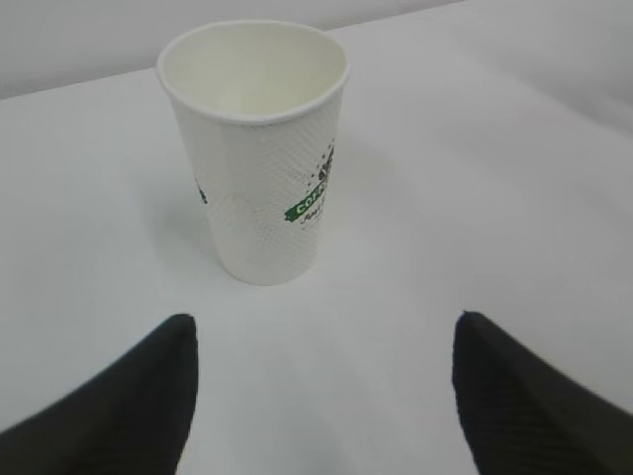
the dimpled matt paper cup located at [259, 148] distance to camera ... 0.185m
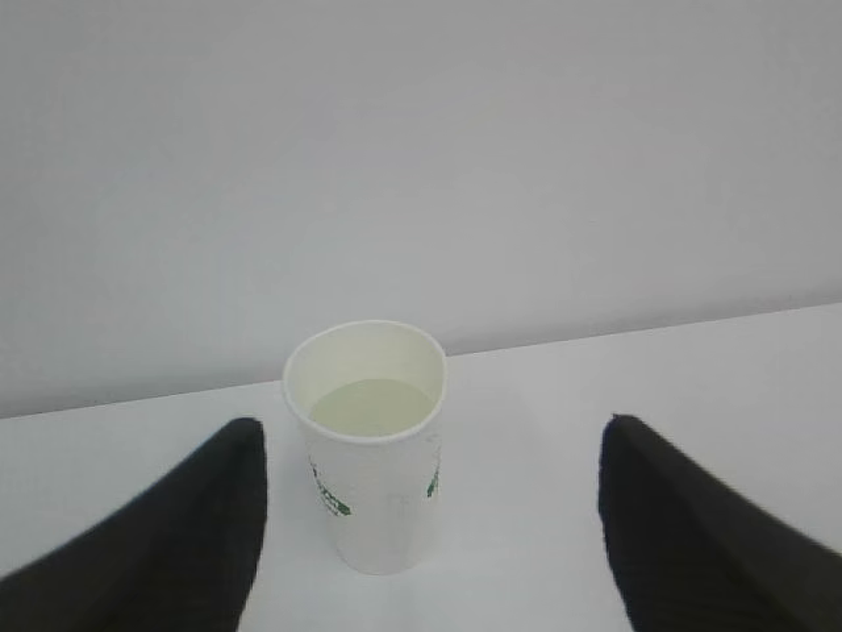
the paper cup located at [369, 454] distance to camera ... 0.279m
